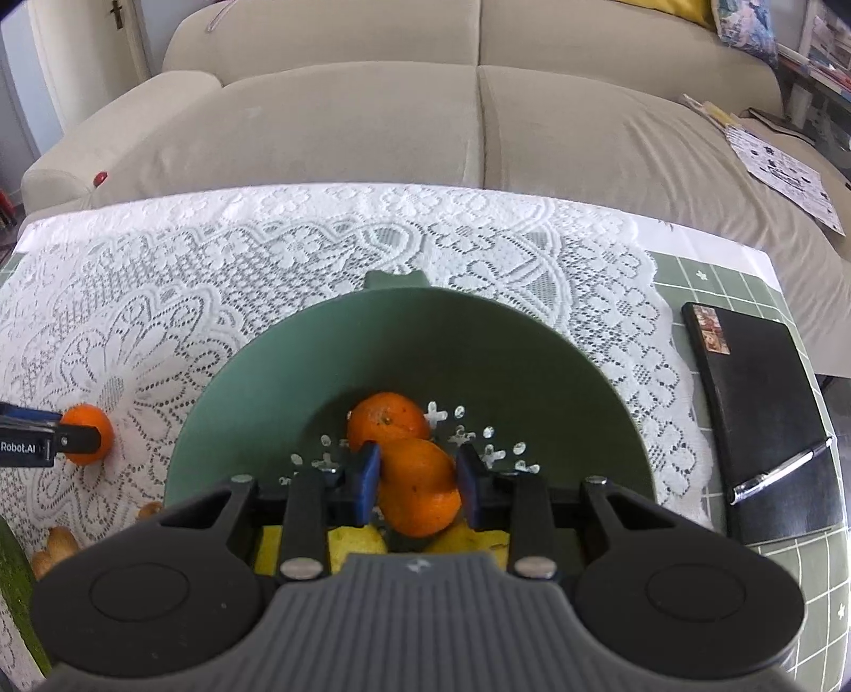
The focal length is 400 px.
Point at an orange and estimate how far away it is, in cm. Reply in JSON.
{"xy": [385, 417], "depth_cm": 20.1}
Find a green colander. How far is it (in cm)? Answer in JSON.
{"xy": [498, 382], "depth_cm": 21.2}
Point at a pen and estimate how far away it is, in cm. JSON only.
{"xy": [745, 488], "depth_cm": 18.3}
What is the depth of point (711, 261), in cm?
34.5
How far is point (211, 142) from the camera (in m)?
0.524
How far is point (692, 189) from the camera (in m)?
0.435
